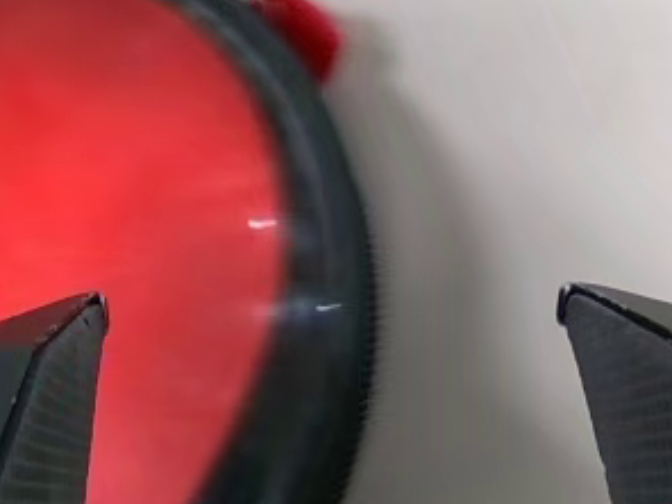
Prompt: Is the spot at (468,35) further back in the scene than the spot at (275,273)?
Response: Yes

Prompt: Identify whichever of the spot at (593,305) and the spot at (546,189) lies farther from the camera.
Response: The spot at (546,189)

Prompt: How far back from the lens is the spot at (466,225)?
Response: 15.2 cm

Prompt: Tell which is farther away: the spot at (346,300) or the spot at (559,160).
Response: The spot at (559,160)

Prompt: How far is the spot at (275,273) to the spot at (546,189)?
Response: 4.9 cm

